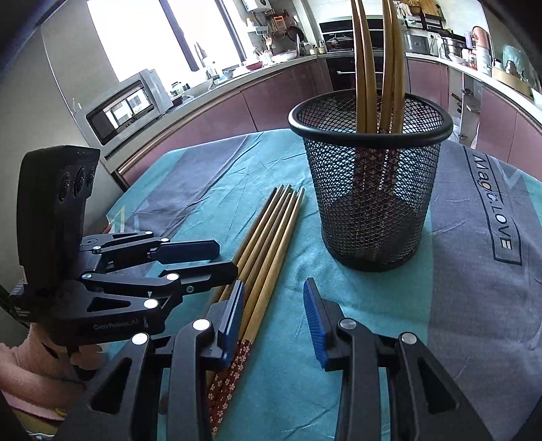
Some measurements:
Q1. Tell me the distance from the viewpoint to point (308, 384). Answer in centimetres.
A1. Point (308, 384) sits about 8.8cm away.

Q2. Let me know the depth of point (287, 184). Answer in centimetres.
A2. Looks like 19.7cm.

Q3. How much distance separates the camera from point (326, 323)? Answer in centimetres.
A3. 7.7cm or so.

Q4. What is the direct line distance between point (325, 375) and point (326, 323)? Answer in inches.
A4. I get 1.5in.

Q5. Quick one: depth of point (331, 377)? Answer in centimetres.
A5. Point (331, 377) sits about 8.7cm away.

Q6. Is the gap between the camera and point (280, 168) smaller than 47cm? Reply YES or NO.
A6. YES

